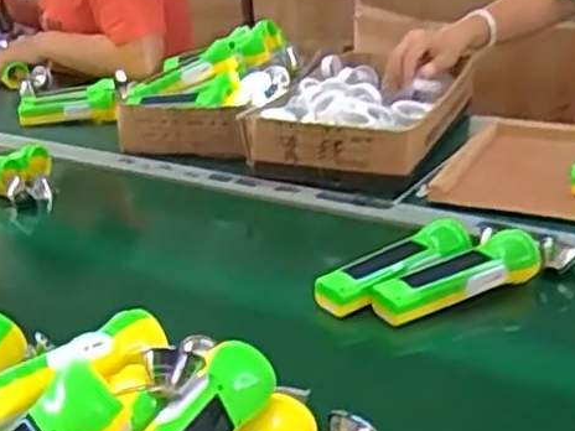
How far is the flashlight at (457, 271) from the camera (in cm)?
78.1
